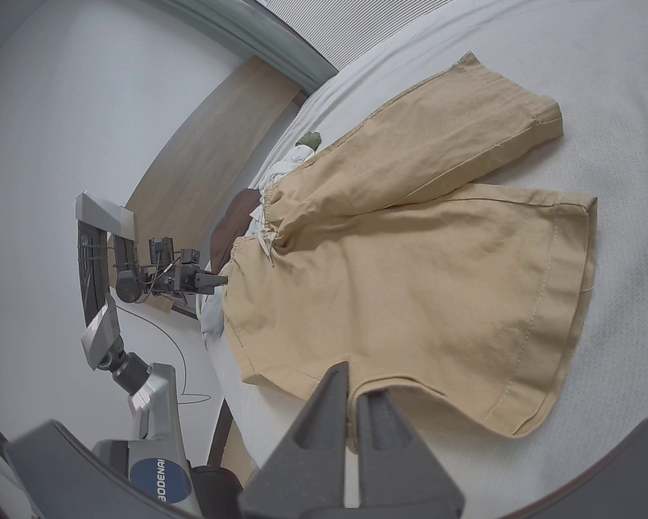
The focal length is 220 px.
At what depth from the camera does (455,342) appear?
0.345 ft

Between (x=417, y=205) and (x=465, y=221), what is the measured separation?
47 mm

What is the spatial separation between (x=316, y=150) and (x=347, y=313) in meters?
0.466

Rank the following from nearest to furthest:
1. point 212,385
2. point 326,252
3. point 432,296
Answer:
point 432,296, point 326,252, point 212,385

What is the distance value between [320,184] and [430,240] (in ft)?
0.760

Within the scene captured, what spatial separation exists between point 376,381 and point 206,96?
1.473 metres

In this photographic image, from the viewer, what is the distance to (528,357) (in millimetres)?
73

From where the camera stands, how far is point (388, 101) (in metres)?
0.293

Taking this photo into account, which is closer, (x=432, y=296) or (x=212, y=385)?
(x=432, y=296)

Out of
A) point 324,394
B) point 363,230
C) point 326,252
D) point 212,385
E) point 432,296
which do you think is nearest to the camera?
point 324,394

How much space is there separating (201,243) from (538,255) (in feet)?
3.644

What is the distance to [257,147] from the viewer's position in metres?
1.109

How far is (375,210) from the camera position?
7.80 inches

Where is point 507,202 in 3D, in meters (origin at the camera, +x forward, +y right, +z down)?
(0.107, 0.118, -0.037)

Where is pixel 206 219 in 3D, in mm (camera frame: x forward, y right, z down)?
(960, -559, -186)

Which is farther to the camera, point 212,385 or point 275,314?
point 212,385

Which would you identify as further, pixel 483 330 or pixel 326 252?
pixel 326 252

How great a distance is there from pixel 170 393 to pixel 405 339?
0.490 meters

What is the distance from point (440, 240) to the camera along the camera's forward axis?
0.142 meters

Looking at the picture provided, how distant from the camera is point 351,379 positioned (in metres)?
0.075

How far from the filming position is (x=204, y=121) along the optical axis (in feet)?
3.062

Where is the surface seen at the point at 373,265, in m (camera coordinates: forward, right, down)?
(0.175, 0.040, 0.005)

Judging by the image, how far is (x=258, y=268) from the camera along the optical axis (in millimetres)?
334
